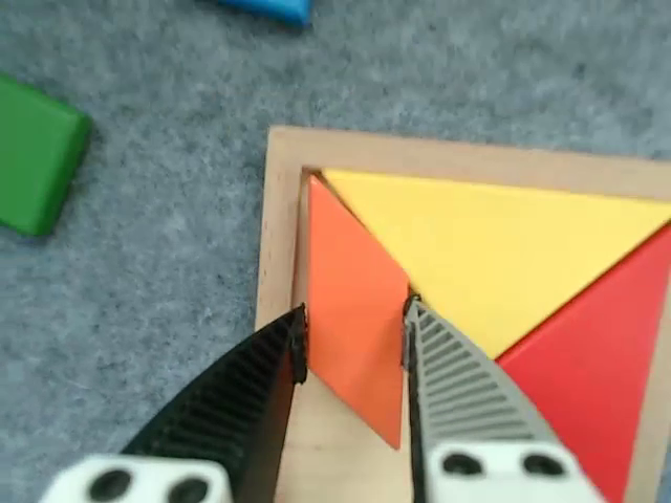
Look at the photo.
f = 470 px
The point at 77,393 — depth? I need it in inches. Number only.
5.6
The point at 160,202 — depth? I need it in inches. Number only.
5.3
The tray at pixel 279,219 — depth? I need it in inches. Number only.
5.0
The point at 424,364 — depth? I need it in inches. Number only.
4.0
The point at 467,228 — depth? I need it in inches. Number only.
5.0
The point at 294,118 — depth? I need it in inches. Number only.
5.2
